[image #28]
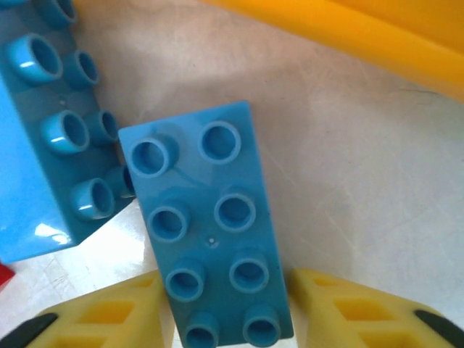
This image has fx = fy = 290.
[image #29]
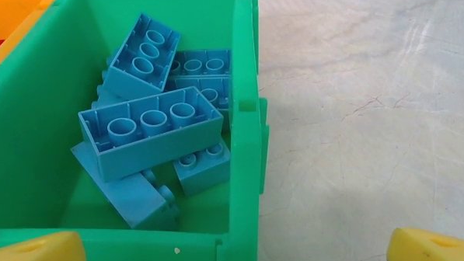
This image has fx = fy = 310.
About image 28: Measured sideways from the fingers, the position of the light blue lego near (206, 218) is 0.7cm to the left.
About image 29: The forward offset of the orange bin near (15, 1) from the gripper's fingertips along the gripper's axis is 15.4cm.
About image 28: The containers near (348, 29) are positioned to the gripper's right.
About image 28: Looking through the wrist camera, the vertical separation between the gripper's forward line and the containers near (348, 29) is 7.3cm up.
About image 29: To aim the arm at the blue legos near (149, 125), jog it 4.1cm to the left and 1.0cm up.
